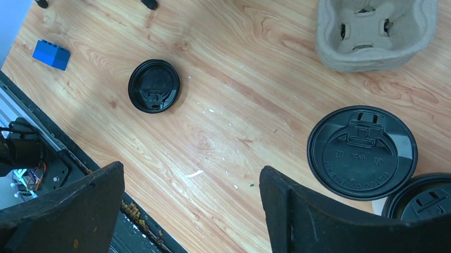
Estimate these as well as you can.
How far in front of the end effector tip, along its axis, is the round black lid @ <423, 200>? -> 11 millimetres.
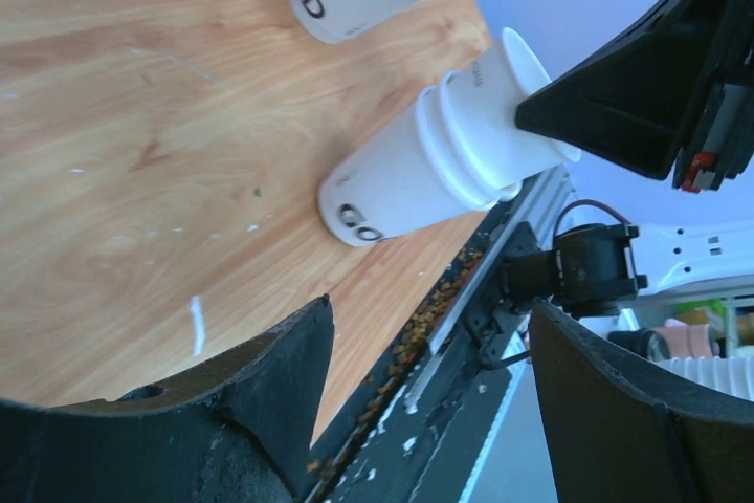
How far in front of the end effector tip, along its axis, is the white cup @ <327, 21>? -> 283 millimetres.
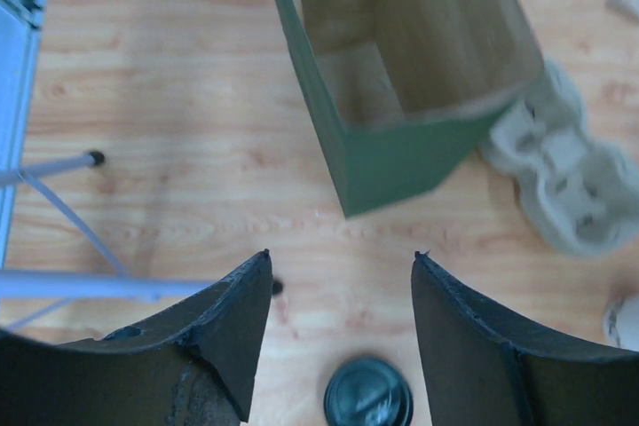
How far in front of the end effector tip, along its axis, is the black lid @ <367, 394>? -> 27 millimetres.
